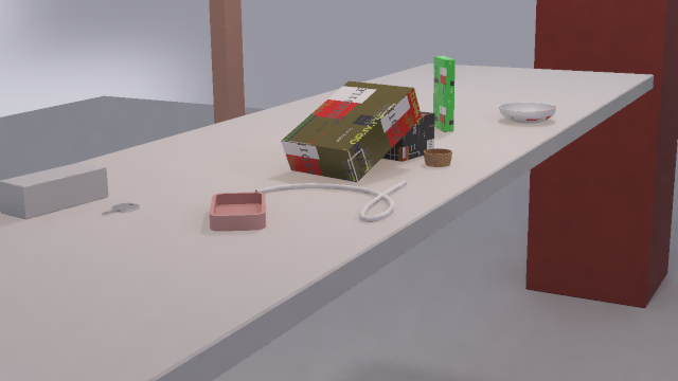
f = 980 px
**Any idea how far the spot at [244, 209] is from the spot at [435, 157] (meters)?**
about 0.30 m

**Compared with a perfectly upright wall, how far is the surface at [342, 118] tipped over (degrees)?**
about 67°

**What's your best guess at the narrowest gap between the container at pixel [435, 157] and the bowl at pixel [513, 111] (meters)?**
about 0.29 m

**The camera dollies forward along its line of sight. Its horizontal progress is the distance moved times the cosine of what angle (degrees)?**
about 14°

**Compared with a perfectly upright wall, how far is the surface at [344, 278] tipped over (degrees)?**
about 0°

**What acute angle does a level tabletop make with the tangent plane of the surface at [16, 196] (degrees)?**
about 90°

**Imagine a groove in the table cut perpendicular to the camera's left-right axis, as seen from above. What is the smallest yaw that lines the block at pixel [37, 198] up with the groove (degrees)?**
about 36°

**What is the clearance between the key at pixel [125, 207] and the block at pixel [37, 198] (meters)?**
about 0.04 m

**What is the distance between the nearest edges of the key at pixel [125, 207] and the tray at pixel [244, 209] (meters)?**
about 0.08 m

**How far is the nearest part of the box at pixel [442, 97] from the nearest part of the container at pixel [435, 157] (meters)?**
about 0.20 m

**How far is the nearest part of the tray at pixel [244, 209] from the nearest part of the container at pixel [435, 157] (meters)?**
about 0.27 m

